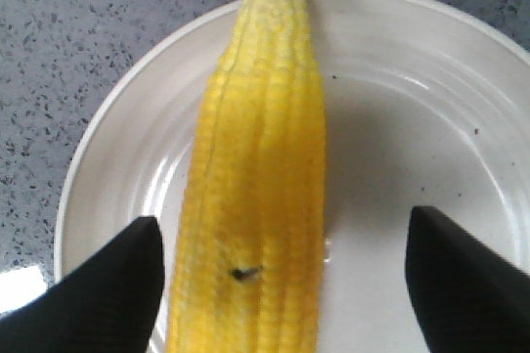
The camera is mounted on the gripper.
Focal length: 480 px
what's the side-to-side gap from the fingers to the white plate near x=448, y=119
right by 6.1 centimeters
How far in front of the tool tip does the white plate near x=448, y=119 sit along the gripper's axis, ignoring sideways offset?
6.3 centimeters
